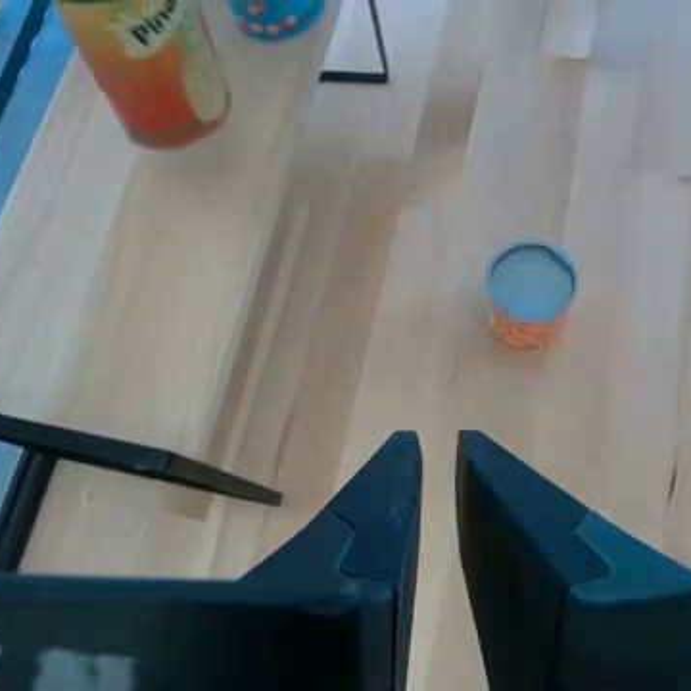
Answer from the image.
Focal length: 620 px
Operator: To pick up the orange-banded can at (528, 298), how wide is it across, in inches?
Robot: 2.3
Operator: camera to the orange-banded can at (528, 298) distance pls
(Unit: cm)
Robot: 44.6
